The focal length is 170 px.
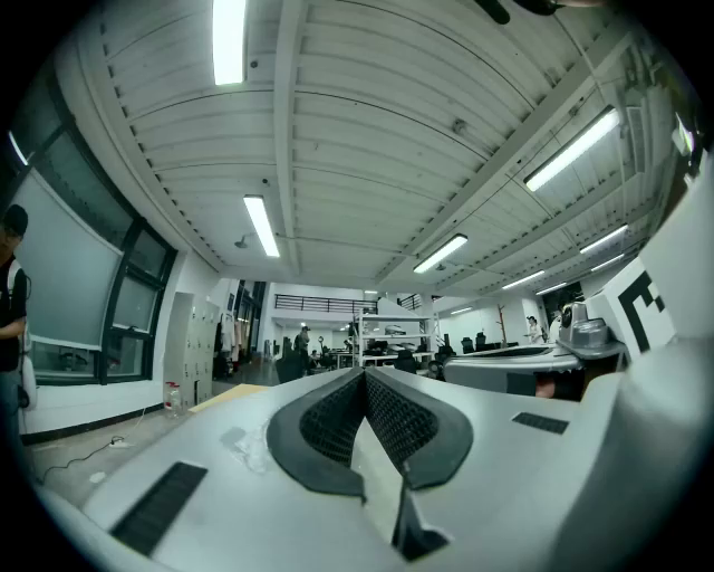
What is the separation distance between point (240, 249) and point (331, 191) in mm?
2248

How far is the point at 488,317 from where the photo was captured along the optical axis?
465.0cm

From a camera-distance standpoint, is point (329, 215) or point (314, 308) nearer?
point (329, 215)

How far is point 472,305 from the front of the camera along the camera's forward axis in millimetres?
4808

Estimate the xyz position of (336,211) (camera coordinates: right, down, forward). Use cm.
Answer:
(-32.1, -95.6, 206.2)

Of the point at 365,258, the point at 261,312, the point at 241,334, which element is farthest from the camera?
the point at 261,312

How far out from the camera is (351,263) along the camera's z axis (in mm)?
3426

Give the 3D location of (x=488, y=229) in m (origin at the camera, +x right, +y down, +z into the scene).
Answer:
(2.032, -0.900, 2.261)

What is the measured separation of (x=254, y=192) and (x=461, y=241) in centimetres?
265.8

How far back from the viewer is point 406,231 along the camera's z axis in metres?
2.450

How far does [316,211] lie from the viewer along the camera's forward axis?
2038 millimetres

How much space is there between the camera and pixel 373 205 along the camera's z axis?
1957 millimetres

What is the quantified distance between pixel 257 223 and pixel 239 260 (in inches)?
83.43

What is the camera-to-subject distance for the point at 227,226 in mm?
2121

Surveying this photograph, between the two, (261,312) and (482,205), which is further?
(261,312)

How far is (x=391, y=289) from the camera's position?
4238 millimetres

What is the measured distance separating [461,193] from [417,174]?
0.582 meters

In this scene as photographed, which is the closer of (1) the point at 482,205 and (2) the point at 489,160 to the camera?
(2) the point at 489,160

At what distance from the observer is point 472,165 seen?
4.397ft

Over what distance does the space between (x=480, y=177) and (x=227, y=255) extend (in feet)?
14.201

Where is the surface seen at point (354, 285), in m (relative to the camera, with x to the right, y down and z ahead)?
(-0.168, -0.006, 4.055)

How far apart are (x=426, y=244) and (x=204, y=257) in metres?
3.984

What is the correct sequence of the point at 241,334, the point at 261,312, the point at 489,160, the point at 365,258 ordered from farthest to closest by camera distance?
1. the point at 261,312
2. the point at 241,334
3. the point at 365,258
4. the point at 489,160
